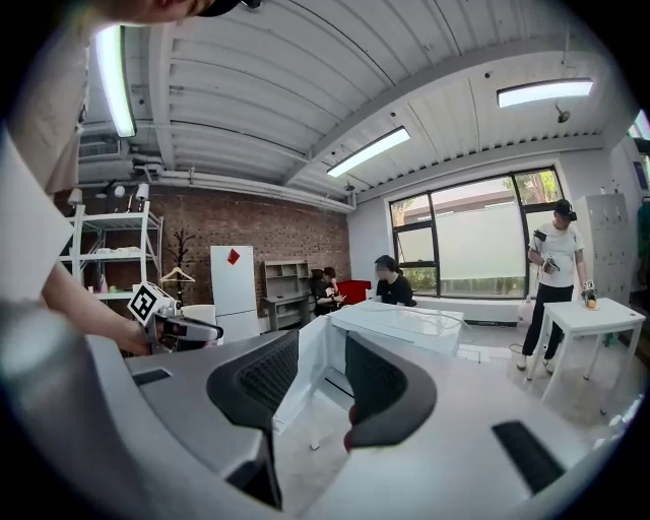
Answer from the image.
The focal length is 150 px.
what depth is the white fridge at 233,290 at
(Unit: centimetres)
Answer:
about 177.4 centimetres
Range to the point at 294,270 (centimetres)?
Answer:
about 298.1 centimetres
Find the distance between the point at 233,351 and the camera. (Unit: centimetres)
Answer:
about 6.2 centimetres
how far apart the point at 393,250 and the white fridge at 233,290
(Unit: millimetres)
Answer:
about 3259 millimetres
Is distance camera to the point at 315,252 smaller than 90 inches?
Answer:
no
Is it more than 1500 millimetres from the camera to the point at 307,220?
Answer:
yes
